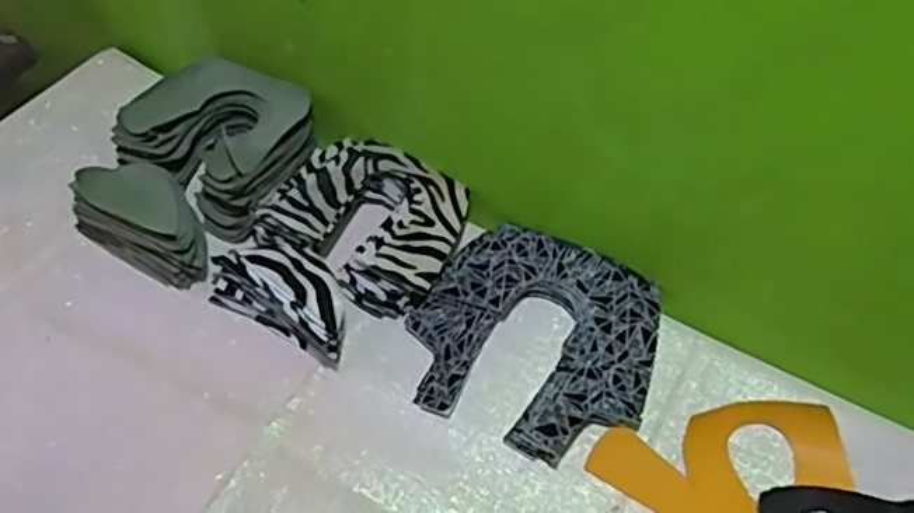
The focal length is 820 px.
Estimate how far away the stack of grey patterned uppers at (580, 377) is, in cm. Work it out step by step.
Endpoints: (407, 316), (641, 421)
Real span ≈ 20.9 cm
Span in pixels = √((641 − 407)² + (421 − 316)²) = 256 px
Depth = focal length × real span / span in pixels = 820 × 20.9 / 256 = 66.9 cm
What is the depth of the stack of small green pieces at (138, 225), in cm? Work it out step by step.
Endpoints: (69, 185), (208, 269)
Real span ≈ 13.7 cm
Span in pixels = √((208 − 69)² + (269 − 185)²) = 162 px
Depth = focal length × real span / span in pixels = 820 × 13.7 / 162 = 69.3 cm
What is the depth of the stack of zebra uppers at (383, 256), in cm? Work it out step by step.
Endpoints: (293, 173), (441, 270)
Real span ≈ 15.7 cm
Span in pixels = √((441 − 293)² + (270 − 173)²) = 177 px
Depth = focal length × real span / span in pixels = 820 × 15.7 / 177 = 72.7 cm
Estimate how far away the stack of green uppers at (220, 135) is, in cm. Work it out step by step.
Endpoints: (117, 113), (252, 221)
Real span ≈ 16.1 cm
Span in pixels = √((252 − 117)² + (221 − 113)²) = 173 px
Depth = focal length × real span / span in pixels = 820 × 16.1 / 173 = 76.3 cm
